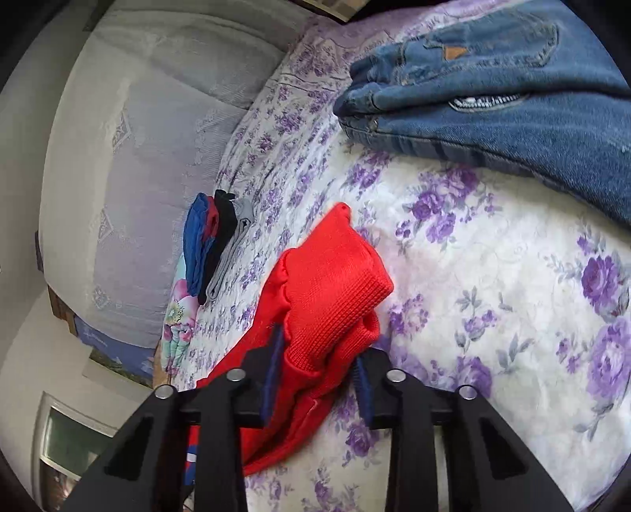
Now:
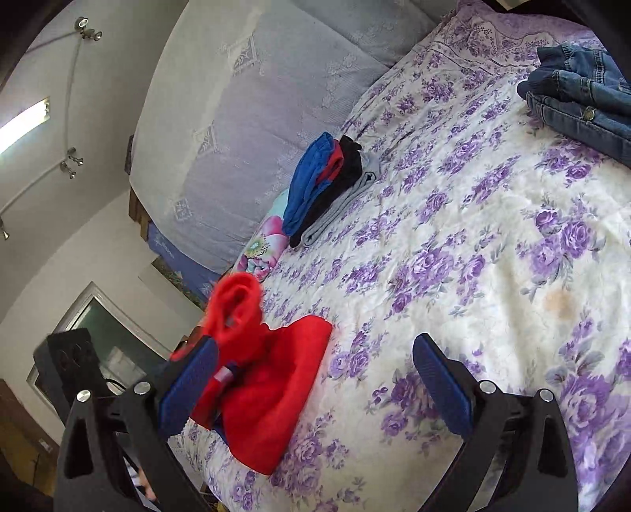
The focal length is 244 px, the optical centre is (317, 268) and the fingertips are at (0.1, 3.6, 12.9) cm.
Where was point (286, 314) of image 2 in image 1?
[213, 364]
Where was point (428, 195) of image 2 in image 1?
[281, 232]
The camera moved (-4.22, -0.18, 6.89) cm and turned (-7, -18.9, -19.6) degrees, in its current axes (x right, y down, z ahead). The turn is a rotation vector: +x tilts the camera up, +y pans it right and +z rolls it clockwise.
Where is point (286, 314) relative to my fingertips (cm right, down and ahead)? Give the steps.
In image 1: (213, 364)
Lens distortion: too large to triangulate
Depth by eye: about 38.7 cm
Right of the camera: about -4.9 cm
Down from the camera: about 7.5 cm
Offset = (right, down, depth) - fingertips = (-4.9, 7.5, 38.7) - (0.1, 3.6, 12.9) = (-5.0, 3.9, 25.8) cm
Between the fingers? no
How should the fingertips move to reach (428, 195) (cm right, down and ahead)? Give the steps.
In image 1: (281, 232)
Lens distortion: too large to triangulate
Depth by eye: about 24.4 cm
Right of the camera: about 12.4 cm
Down from the camera: about -8.2 cm
Offset = (right, down, depth) - fingertips = (12.4, -8.2, 24.4) - (0.1, 3.6, 12.9) = (12.3, -11.8, 11.5) cm
Between the fingers? no
